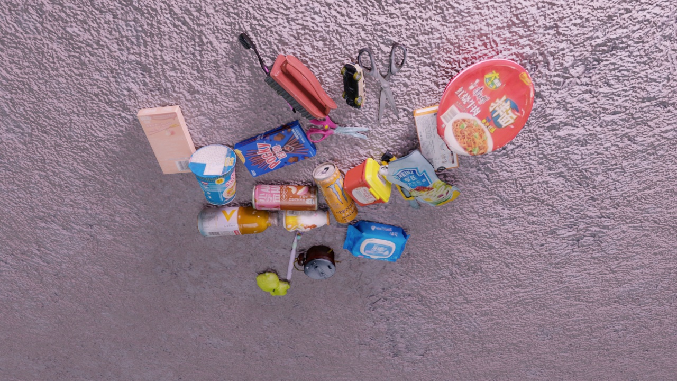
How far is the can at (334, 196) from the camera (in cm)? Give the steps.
Endpoints: (320, 163), (351, 220)
Actual span ≈ 14.7 cm
Span in pixels = √((351 - 320)² + (220 - 163)²) = 65 px
Focal length ≈ 490 px
Distance = focal length · actual span / span in pixels = 490 · 14.7 / 65 = 110.8 cm
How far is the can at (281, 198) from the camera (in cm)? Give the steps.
Endpoints: (252, 197), (317, 198)
Actual span ≈ 15.1 cm
Span in pixels = √((317 - 252)² + (198 - 197)²) = 65 px
Distance = focal length · actual span / span in pixels = 490 · 15.1 / 65 = 113.8 cm
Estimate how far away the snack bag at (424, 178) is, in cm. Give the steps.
Endpoints: (390, 158), (439, 205)
Actual span ≈ 14.8 cm
Span in pixels = √((439 - 390)² + (205 - 158)²) = 68 px
Distance = focal length · actual span / span in pixels = 490 · 14.8 / 68 = 106.6 cm
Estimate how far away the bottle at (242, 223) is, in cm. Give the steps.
Endpoints: (197, 222), (278, 220)
Actual span ≈ 19.2 cm
Span in pixels = √((278 - 197)² + (222 - 220)²) = 81 px
Distance = focal length · actual span / span in pixels = 490 · 19.2 / 81 = 116.1 cm
